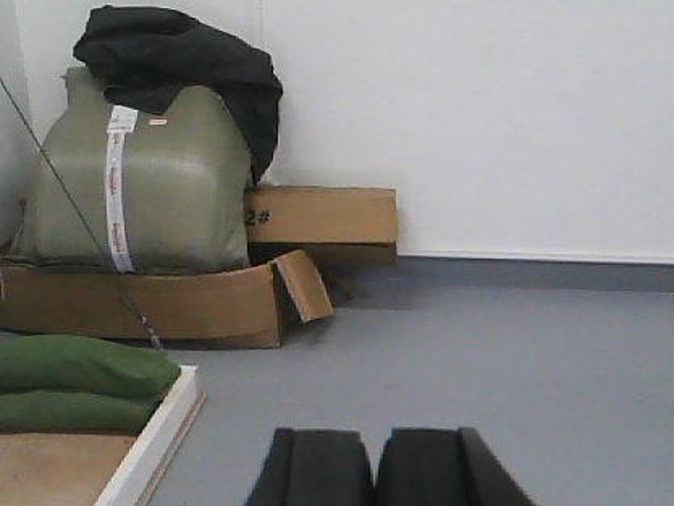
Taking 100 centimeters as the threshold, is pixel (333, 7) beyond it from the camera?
Yes.
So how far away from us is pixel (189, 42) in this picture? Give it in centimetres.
About 232 centimeters.
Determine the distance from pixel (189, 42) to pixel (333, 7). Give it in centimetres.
About 47 centimeters.
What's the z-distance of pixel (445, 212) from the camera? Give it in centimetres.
About 265 centimeters.
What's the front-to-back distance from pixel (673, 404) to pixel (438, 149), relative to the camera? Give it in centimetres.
About 66 centimeters.
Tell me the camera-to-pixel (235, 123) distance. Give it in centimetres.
About 238 centimeters.
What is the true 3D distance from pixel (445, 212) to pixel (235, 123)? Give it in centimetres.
About 75 centimeters.
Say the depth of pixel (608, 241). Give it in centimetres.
About 261 centimeters.
